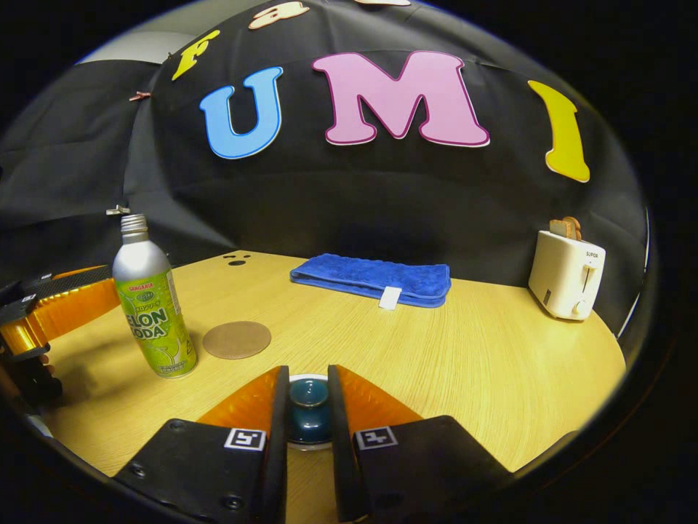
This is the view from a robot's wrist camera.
**The point at (316, 343) and the point at (255, 209): distance, in mm? Roughly is fine. Digits only.**
568

**What's the z-distance of the point at (225, 308) from the camera, in mm? Roughly is fine. Digits only.**
386

**So how much further back is the point at (198, 324) than the point at (232, 360), then, in mm? Roughly is fine. Digits only.**
76

**When you look at this picture and think about how far things are from the camera, which would you say is nearer, the point at (255, 209) or the point at (316, 343)?**
point at (316, 343)

